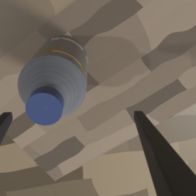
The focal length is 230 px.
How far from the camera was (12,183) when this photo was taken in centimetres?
40.2

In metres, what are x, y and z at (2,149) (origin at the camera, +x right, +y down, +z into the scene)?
(-0.157, 0.084, 0.368)

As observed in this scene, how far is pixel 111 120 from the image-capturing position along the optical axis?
347mm

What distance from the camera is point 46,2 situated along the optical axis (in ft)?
0.887

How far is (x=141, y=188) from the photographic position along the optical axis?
0.414 meters

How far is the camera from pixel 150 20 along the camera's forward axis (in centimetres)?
28.2

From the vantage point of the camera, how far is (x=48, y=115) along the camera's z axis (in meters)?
0.183

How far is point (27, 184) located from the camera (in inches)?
15.89

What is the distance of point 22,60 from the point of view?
30.1 cm

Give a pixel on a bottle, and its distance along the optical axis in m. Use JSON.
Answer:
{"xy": [54, 80], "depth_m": 0.192}
